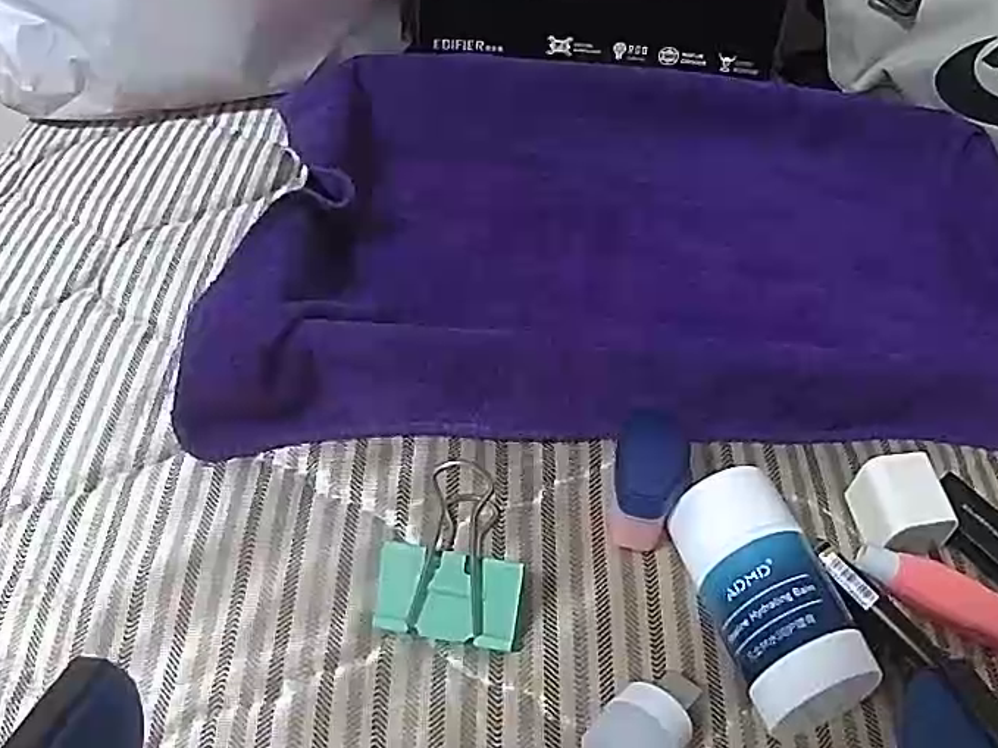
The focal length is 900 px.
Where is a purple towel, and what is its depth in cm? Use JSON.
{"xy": [507, 253], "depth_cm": 37.0}
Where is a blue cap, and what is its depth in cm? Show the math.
Location: (654, 457)
Edges: (651, 410), (651, 519)
Span in pixels = 519 - 410 = 109 px
Real span: about 3.4 cm
Depth = focal length * real span / span in pixels = 900 * 3.4 / 109 = 28.1 cm
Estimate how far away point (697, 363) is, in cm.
29.0
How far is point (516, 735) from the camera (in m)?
0.236
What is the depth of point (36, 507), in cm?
27.6
